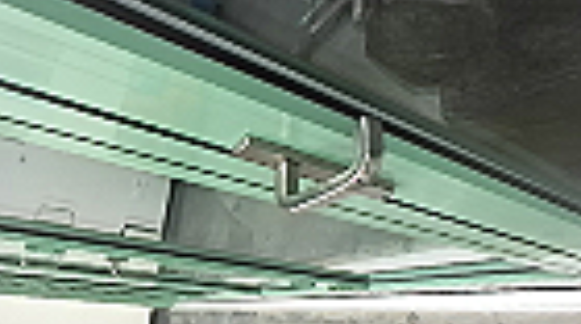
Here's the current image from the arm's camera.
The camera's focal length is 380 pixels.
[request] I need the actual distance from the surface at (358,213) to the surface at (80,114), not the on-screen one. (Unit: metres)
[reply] About 0.390 m
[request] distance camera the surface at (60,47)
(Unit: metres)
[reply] About 0.259 m
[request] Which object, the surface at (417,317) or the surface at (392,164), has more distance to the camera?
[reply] The surface at (417,317)
